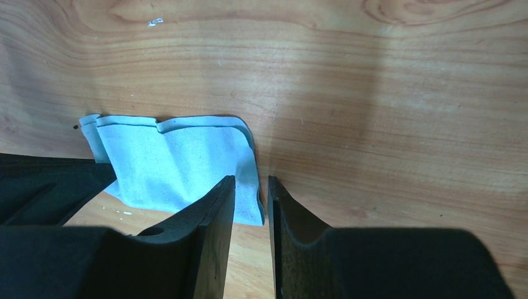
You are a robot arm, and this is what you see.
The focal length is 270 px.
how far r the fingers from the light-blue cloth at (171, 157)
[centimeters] 5.6 cm
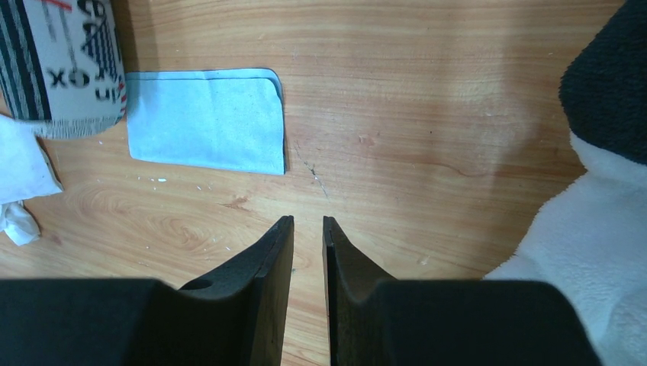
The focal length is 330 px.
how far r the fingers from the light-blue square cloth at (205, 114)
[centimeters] 13.0 cm
